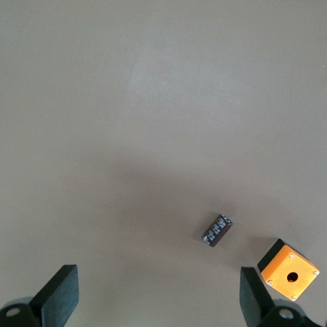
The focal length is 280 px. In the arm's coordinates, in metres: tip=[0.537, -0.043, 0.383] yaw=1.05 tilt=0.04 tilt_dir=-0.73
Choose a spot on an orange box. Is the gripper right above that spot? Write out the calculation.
Orange box: at (289, 269)
Where the gripper would land: (174, 172)
Error right in the image ≈ 0.213 m
Error up in the image ≈ -0.176 m
Image right, in the arm's axes = (cos(yaw), sin(yaw)) = (cos(1.05), sin(1.05)) = (0.498, 0.867)
Image up, in the arm's axes = (-sin(yaw), cos(yaw)) = (-0.867, 0.498)
Move = error right · image right + error up · image up = 0.213 · (0.498, 0.867) + (-0.176) · (-0.867, 0.498) = (0.259, 0.097) m
Target = tip + move = (0.537, -0.043) + (0.259, 0.097) = (0.796, 0.054) m
Length of the move = √(0.259² + 0.097²) = 0.277 m
Lined up (within 0.02 m)? 0.277 ≥ 0.02, so no
